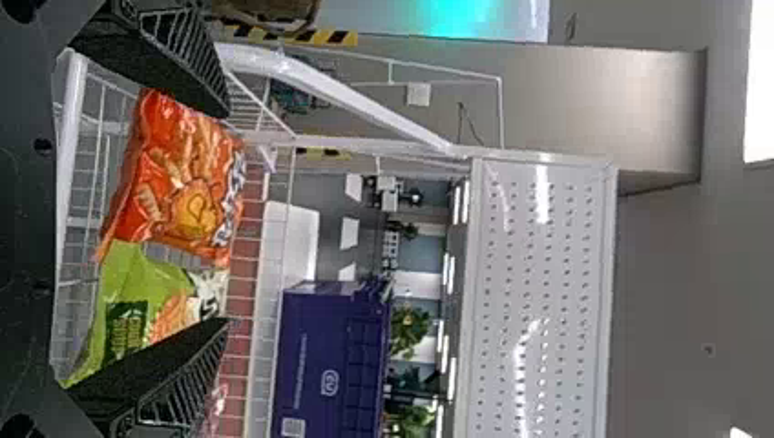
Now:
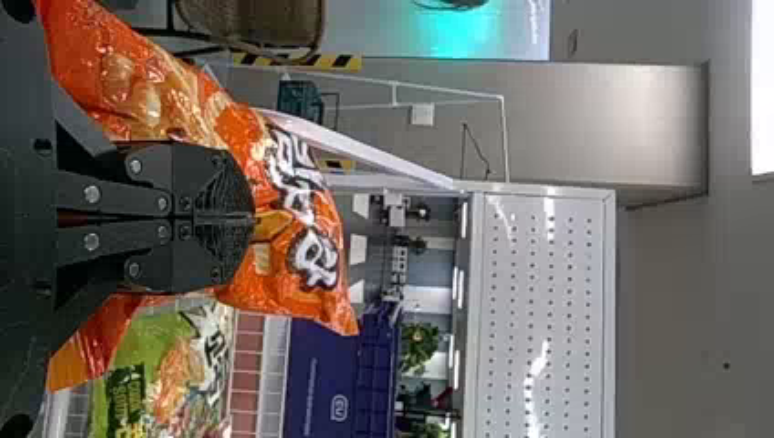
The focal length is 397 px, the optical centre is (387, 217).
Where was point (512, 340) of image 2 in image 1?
[506, 308]
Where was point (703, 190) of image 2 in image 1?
[696, 178]
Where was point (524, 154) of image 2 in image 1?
[520, 137]
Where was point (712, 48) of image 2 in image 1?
[710, 34]
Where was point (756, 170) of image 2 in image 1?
[749, 157]
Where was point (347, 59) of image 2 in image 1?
[343, 35]
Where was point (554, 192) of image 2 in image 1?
[551, 159]
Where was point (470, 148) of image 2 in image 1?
[465, 130]
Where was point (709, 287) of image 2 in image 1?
[696, 273]
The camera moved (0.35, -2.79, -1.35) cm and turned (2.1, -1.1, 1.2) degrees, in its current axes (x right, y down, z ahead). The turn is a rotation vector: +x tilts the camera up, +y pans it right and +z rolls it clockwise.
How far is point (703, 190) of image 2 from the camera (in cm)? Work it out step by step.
Match in image 1: (696, 178)
Lens distortion: small
Without the rotation = (696, 178) rotated by (-2.1, 1.1, -1.2) degrees = (707, 186)
Disparity in x = 707 - 703 = 4 px, too small to triangulate
Depth ≈ 207.4 cm
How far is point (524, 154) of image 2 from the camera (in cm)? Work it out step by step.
Match in image 1: (520, 137)
Lens distortion: small
Without the rotation = (520, 137) rotated by (-2.1, 1.1, -1.2) degrees = (526, 149)
Disparity in y = 149 - 154 = -5 px, too small to triangulate
Depth ≈ 217.5 cm
